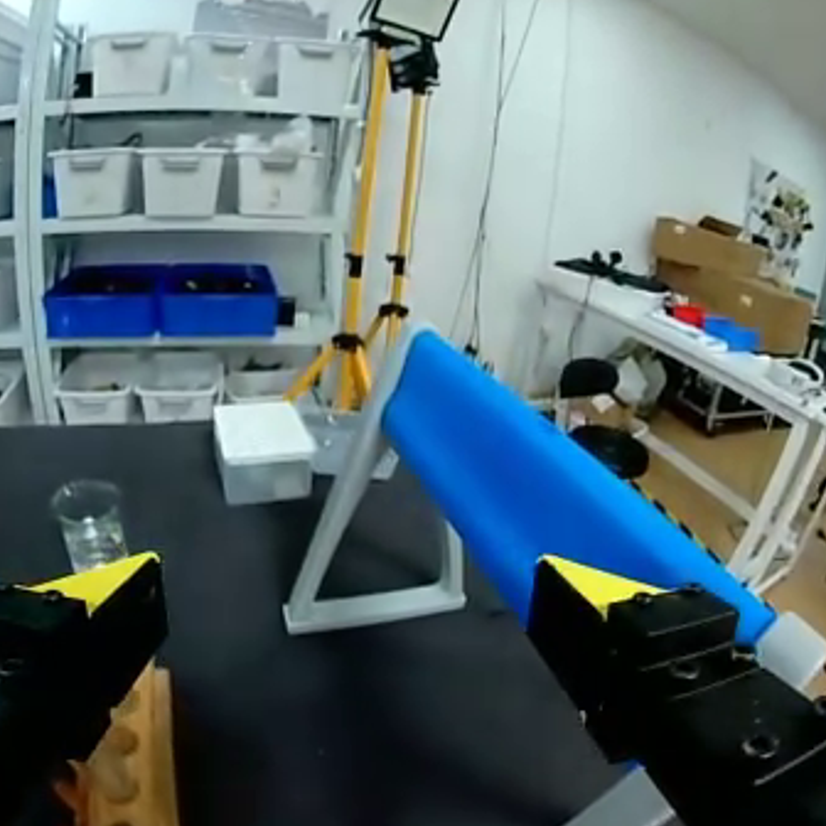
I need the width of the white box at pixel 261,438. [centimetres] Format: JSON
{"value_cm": 10.6}
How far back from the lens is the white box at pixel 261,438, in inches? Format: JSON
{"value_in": 23.0}
